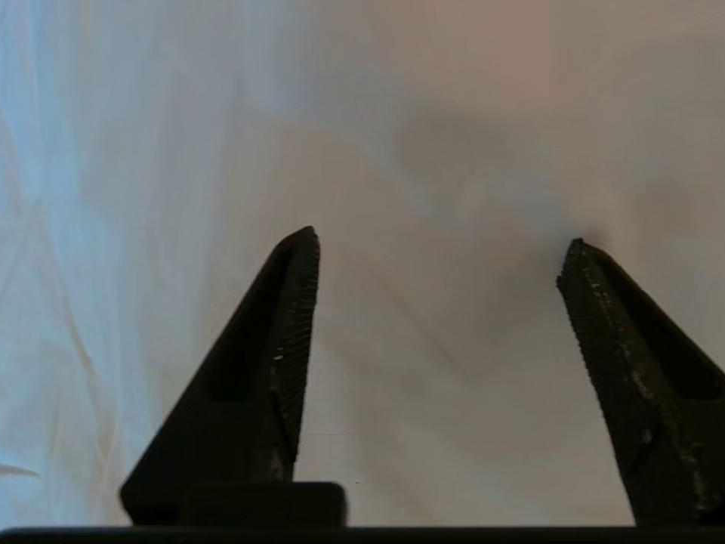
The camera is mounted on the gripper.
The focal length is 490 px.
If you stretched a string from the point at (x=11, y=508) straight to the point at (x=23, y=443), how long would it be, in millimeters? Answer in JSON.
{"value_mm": 50}
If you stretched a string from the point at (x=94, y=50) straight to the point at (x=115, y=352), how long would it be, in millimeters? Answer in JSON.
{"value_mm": 131}
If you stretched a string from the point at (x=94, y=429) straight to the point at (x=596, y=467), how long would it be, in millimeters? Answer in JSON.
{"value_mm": 218}
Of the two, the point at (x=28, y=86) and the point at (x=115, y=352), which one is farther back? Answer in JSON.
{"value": "point at (x=28, y=86)"}
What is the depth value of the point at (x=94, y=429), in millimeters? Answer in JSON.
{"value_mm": 236}
